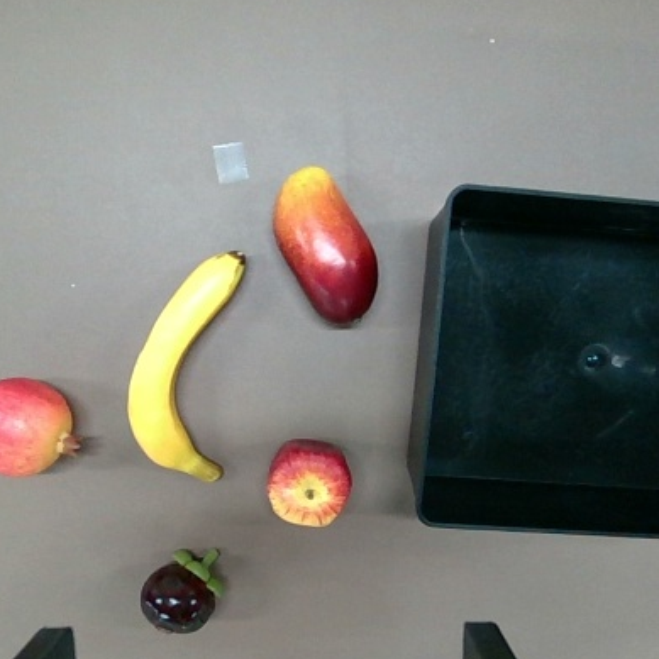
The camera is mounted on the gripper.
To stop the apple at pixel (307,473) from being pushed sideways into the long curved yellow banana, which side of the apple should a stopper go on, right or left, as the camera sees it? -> left
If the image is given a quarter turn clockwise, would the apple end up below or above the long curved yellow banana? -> below
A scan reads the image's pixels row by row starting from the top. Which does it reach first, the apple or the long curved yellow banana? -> the long curved yellow banana
